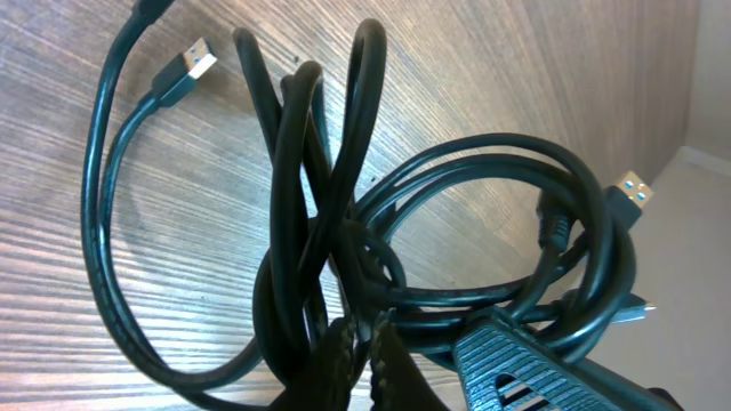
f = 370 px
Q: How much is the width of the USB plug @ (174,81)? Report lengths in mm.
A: 15 millimetres
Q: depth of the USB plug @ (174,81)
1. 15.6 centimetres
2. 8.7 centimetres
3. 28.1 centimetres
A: 1
